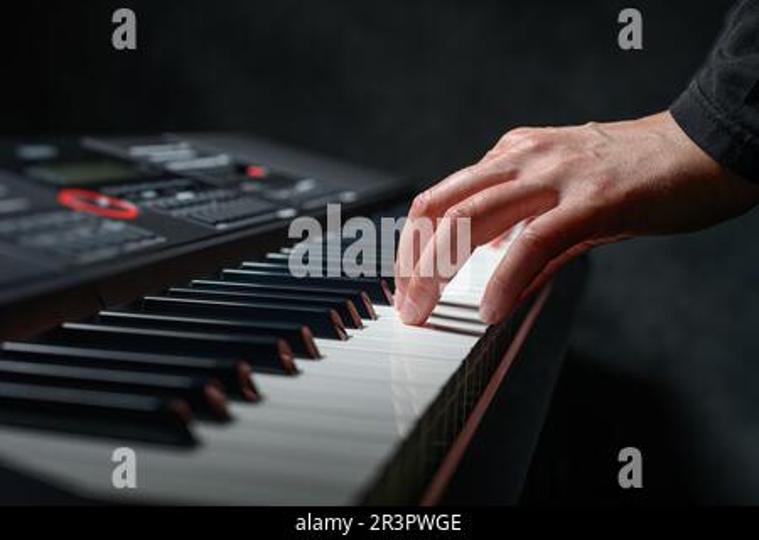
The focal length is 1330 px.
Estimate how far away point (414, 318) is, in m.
0.497
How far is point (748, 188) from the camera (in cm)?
52.8
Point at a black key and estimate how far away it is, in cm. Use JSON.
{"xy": [177, 343], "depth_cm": 44.0}
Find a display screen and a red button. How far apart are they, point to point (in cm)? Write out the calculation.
Display screen: pixel (83, 172), depth ≈ 58.2 cm
Red button: pixel (96, 205), depth ≈ 53.4 cm
Gap in the image plane ≈ 2.3 cm
Depth gap = 58.2 - 53.4 = 4.8 cm
Straight-line distance = √(gap in the image plane² + depth gap²) = √(2.3² + 4.8²) = 5.3 cm
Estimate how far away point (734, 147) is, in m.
0.515
